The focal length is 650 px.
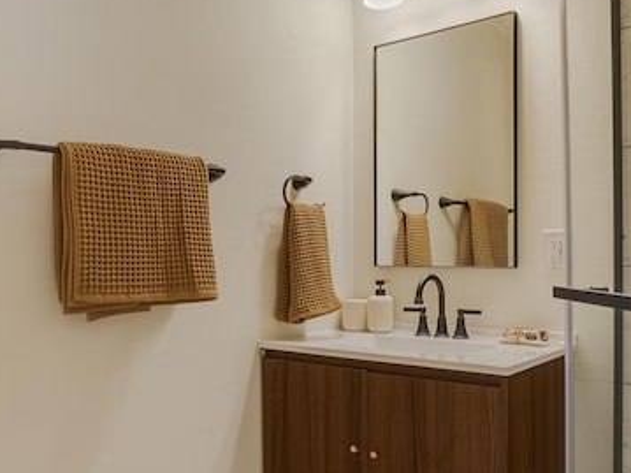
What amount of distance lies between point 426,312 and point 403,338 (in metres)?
0.16

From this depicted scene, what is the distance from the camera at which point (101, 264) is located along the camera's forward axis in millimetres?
1516

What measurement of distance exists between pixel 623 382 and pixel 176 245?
3.72ft

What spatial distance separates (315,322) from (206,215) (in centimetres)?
76

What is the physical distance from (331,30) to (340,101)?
0.26 meters

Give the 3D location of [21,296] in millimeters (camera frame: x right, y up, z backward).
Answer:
(-702, -143, -1492)

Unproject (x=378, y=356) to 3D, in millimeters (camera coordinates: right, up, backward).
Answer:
(178, -343, -1849)

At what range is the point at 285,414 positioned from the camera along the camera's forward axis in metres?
2.06

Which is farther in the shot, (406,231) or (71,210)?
(406,231)

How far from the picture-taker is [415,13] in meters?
2.44

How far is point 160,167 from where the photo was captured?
5.50 ft

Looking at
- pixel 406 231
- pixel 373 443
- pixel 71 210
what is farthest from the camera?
pixel 406 231

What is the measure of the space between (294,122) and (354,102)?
399 mm

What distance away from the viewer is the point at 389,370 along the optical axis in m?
1.83

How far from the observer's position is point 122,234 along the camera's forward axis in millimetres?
1567

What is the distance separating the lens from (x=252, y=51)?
213 centimetres

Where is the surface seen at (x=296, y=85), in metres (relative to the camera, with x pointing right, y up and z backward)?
(-0.07, 0.53, -2.32)

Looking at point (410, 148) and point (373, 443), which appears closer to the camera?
point (373, 443)

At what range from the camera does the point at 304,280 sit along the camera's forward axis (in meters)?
2.13

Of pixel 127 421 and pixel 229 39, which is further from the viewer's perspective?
pixel 229 39

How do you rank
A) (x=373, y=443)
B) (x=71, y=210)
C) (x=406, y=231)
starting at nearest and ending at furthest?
(x=71, y=210), (x=373, y=443), (x=406, y=231)

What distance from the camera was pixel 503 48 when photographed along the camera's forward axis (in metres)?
2.23

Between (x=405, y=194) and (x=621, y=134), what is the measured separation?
986 mm
